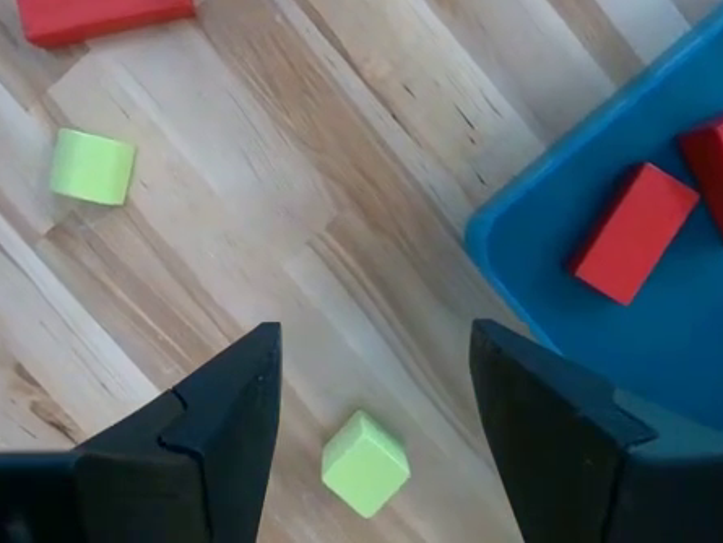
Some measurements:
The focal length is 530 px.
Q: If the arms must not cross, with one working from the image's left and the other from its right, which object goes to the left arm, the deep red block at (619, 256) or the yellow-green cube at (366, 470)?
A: the yellow-green cube
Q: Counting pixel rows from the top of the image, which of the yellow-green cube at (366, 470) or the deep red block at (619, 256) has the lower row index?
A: the deep red block
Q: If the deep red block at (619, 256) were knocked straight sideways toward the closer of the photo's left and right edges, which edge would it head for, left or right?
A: right
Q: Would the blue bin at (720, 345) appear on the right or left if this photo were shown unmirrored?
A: right
